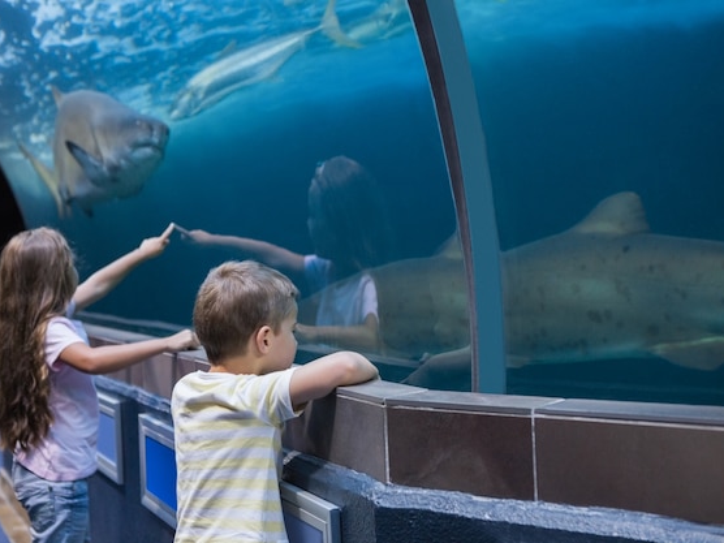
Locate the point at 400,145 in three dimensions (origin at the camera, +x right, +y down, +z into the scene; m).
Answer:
(0.22, -0.72, 4.41)

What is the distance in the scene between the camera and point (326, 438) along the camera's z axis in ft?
6.18

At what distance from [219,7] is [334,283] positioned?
234cm

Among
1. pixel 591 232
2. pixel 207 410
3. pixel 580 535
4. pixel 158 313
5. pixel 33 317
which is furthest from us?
pixel 158 313

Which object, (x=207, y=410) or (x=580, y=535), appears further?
(x=207, y=410)

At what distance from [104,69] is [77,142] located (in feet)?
2.50

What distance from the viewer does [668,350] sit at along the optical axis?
4.21 m

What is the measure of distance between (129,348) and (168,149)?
418 cm

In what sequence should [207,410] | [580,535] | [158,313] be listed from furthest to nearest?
[158,313] → [207,410] → [580,535]

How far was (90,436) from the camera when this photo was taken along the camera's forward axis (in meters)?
2.70

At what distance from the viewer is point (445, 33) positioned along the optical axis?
7.84 ft

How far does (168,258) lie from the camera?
784 cm

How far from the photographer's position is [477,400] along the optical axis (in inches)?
63.1

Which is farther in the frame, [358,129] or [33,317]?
[358,129]

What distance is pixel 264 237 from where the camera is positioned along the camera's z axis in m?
6.67

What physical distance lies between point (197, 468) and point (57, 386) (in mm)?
1112

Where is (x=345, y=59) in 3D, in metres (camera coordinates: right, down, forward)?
(-0.10, -1.35, 4.96)

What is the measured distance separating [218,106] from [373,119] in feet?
5.68

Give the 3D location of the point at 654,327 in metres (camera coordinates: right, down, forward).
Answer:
(1.59, 0.30, 4.20)

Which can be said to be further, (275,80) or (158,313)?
(158,313)

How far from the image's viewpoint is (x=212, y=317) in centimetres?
179

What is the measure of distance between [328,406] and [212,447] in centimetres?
29

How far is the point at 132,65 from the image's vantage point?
6535 mm
